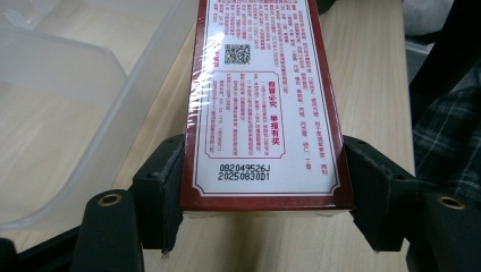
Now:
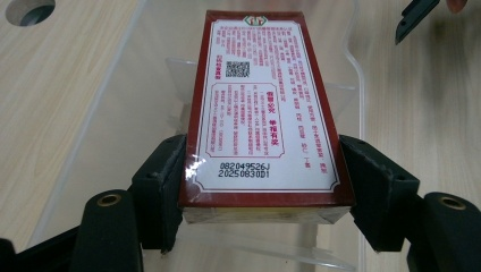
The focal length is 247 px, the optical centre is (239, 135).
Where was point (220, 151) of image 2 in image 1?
moved
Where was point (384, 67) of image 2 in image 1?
out of view
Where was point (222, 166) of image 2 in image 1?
moved
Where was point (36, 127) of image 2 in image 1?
out of view
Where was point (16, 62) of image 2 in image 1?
out of view
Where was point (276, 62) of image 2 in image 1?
moved
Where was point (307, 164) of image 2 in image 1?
moved
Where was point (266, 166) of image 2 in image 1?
moved
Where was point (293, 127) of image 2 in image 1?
moved
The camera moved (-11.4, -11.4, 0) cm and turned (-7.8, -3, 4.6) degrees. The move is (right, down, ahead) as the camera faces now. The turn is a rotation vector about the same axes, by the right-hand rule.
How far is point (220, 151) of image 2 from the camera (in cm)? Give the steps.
Match in image 1: it moved, so can't triangulate
Depth by eye ≈ 8.0 cm
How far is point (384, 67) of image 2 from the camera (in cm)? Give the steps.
Match in image 1: out of view, so can't triangulate
Depth by eye ≈ 23.3 cm
